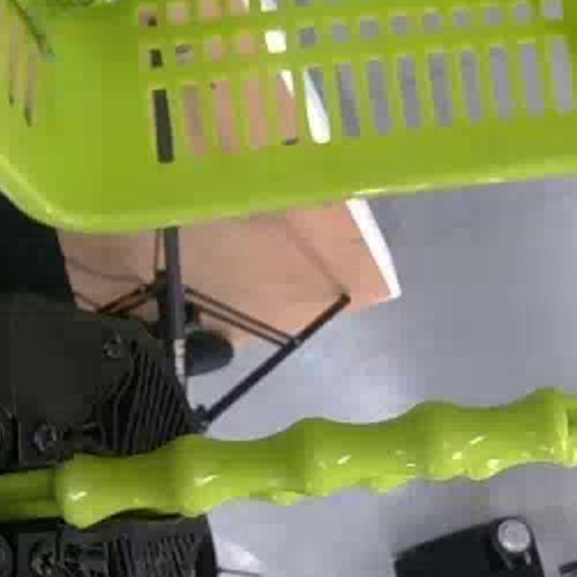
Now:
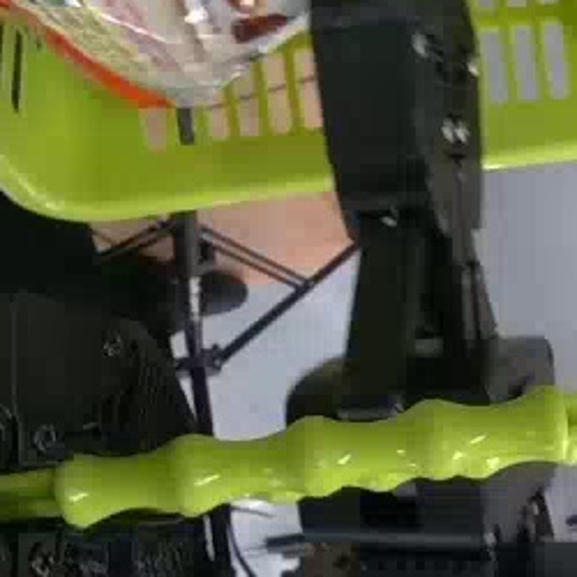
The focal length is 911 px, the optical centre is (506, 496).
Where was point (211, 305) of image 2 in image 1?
[196, 365]
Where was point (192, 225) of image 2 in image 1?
[174, 288]
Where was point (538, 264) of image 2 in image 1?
[524, 316]
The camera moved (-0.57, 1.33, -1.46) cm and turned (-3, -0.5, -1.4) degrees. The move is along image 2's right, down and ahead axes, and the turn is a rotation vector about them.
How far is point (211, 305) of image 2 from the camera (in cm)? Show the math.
Match in image 1: (196, 365)
Lens distortion: small
Without the rotation = (196, 365) rotated by (3, 0.5, 1.4) degrees = (206, 309)
Shift in x = 206 − 211 = -5 px, too small to triangulate
Depth by eye ≈ 161.7 cm
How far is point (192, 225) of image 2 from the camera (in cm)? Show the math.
Match in image 1: (174, 288)
Lens distortion: small
Without the rotation = (174, 288) rotated by (3, 0.5, 1.4) degrees = (184, 230)
Shift in x = 184 − 192 = -8 px, too small to triangulate
Depth by eye ≈ 116.8 cm
